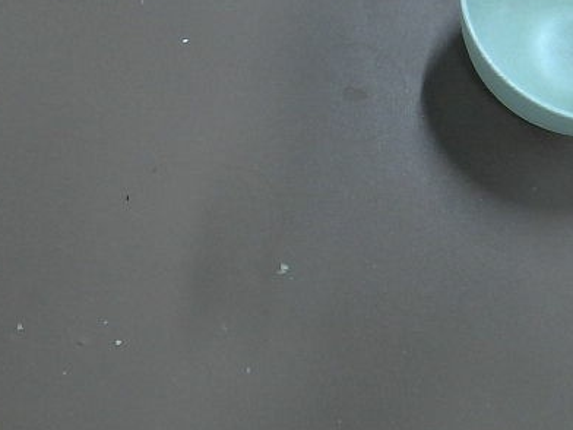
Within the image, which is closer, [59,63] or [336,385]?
[336,385]

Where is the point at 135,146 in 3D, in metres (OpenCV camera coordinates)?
(-0.079, -0.035, 0.363)

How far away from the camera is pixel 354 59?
1.205ft

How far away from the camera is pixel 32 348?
339 mm

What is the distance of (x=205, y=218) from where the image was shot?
0.349m

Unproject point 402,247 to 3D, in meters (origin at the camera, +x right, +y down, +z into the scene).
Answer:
(0.058, 0.017, 0.337)

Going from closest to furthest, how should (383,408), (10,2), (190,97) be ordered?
(383,408) < (190,97) < (10,2)

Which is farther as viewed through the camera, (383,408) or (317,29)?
(317,29)

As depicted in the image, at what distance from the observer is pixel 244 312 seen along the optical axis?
0.335 m

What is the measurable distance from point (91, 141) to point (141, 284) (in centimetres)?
8.3

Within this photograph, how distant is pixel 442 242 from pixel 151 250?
147mm

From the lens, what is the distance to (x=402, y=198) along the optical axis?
34.4 centimetres

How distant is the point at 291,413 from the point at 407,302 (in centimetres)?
7.8

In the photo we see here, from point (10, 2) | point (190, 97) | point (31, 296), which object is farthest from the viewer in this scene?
point (10, 2)

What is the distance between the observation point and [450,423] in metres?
0.311

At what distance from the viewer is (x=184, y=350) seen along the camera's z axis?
0.332m

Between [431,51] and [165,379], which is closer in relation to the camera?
[165,379]

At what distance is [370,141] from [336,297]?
8.4cm

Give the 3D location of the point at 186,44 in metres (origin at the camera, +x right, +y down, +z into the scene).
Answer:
(-0.054, -0.092, 0.378)

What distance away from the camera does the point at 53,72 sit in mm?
379

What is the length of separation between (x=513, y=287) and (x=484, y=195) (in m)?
0.049

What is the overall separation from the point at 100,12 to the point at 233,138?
0.349 feet

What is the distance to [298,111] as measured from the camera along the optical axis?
1.186ft
